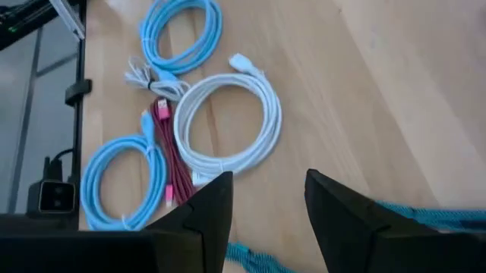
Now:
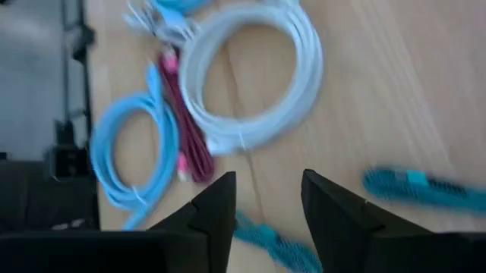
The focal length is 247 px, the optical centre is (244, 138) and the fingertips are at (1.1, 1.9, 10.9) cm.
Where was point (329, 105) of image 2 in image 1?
[287, 146]
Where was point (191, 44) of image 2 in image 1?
[183, 98]
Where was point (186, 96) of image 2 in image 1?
[178, 137]
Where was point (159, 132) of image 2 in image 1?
[150, 167]
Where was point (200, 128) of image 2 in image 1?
[186, 163]
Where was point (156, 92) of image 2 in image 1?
[149, 134]
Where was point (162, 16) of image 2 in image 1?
[156, 74]
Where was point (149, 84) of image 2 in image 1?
[143, 127]
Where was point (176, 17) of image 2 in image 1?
[169, 76]
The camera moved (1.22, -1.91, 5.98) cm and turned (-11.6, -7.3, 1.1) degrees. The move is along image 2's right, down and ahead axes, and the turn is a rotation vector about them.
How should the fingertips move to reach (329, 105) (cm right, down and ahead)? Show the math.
Same point in image 1: (287, 146)
Lens distortion: small
With the camera's turn undone = (287, 146) rotated by (11.6, 7.3, -1.1) degrees = (321, 94)
Shift in y = 94 - 105 = -11 px
Pixels from centre = 94 - 138 = -44 px
Depth = (focal length * move down - pixels from centre * move ahead) / shift = (247 * (-1.91) - (-44) * 5.98) / (-11) = (-471.77 - (-263.12)) / (-11) = -208.65 / (-11) = 19.0 cm
Right of the camera = (x - centre x) * depth / focal length = (329 - 244) * 19.0 / 247 = 6.5 cm
Down from the camera = (y - centre y) * depth / focal length = (105 - 138) * 19.0 / 247 = -2.5 cm
Offset = (right, down, depth) - fingertips = (6.5, -2.5, 19.0) - (1.1, 1.9, 10.9) = (5.4, -4.4, 8.1) cm
Would the fingertips close on that exact spot? no
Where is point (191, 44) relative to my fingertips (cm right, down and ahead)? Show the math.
Same point in image 1: (183, 98)
Lens distortion: small
With the camera's turn undone = (183, 98) rotated by (11.6, 7.3, -1.1) degrees = (212, 47)
Shift in x = 212 - 191 = 21 px
Pixels from centre = 212 - 244 = -32 px
Depth = (focal length * move right - pixels from centre * move ahead) / shift = (247 * 1.22 - (-32) * 5.98) / 21 = (301.34 - (-191.36)) / 21 = 492.7 / 21 = 23.5 cm
Right of the camera = (x - centre x) * depth / focal length = (191 - 244) * 23.5 / 247 = -5.0 cm
Down from the camera = (y - centre y) * depth / focal length = (44 - 138) * 23.5 / 247 = -8.9 cm
Offset = (right, down, depth) - fingertips = (-5.0, -8.9, 23.5) - (1.1, 1.9, 10.9) = (-6.1, -10.8, 12.6) cm
Would the fingertips close on that exact spot? no
